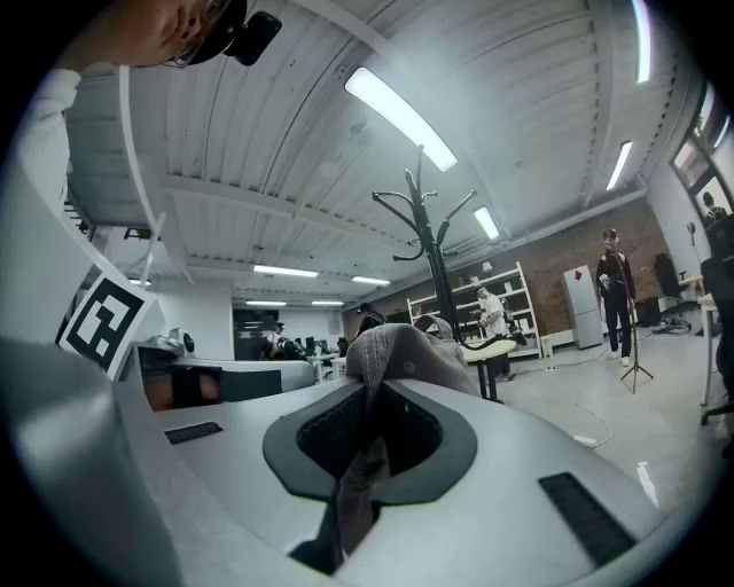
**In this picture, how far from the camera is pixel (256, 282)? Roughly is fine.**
Roughly 150 inches from the viewpoint.

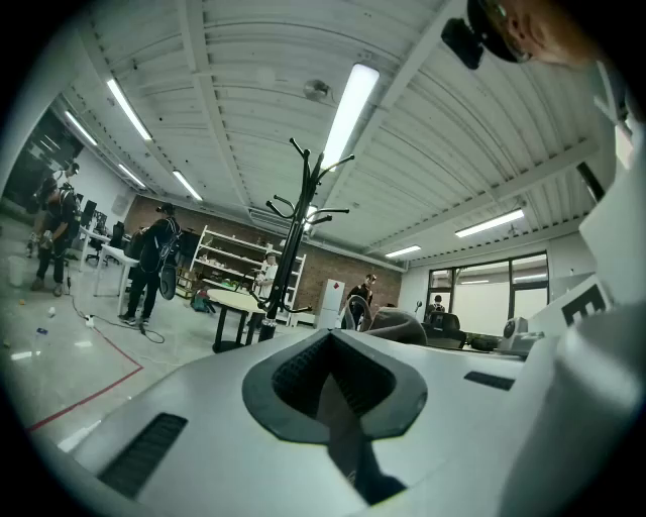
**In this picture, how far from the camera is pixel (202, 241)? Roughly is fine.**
Roughly 142 inches from the viewpoint.

